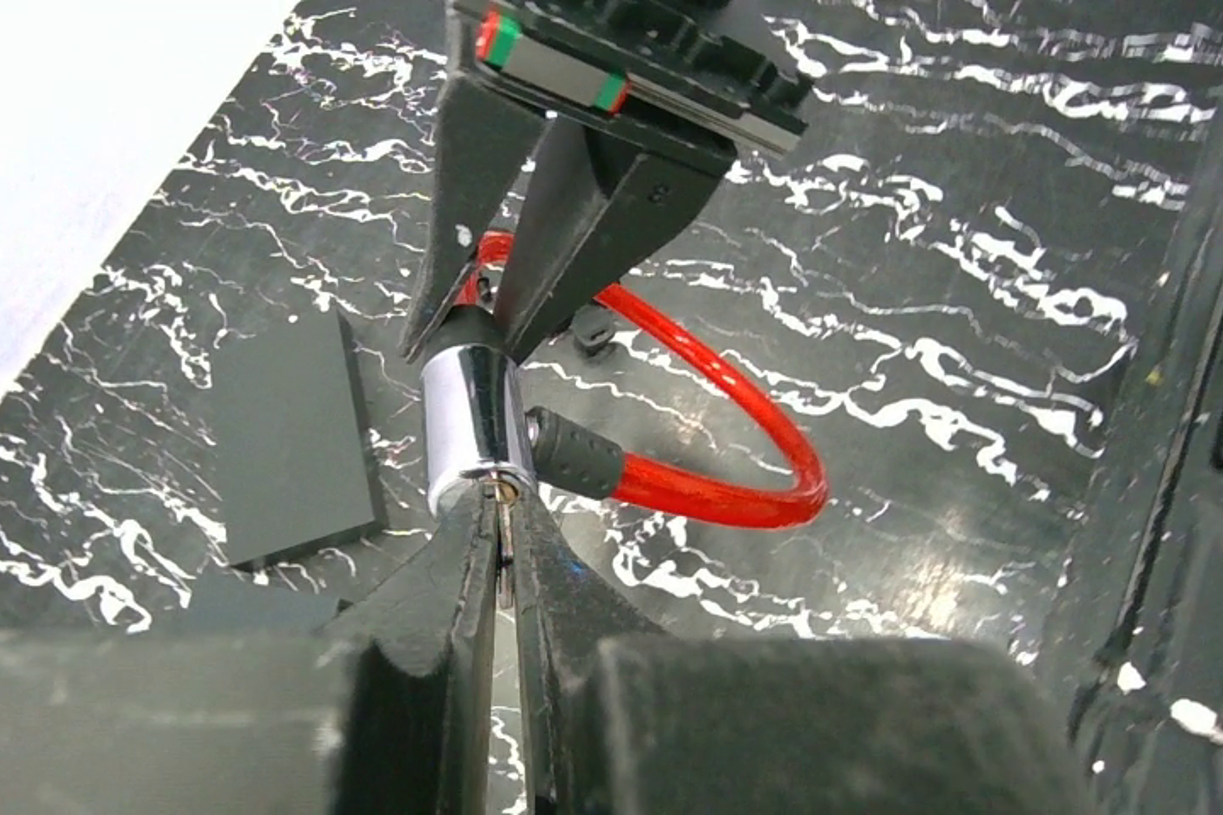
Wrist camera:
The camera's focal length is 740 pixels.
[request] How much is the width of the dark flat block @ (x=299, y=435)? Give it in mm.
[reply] Approximately 106 millimetres.
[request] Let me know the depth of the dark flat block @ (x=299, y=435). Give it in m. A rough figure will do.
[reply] Approximately 0.48 metres.
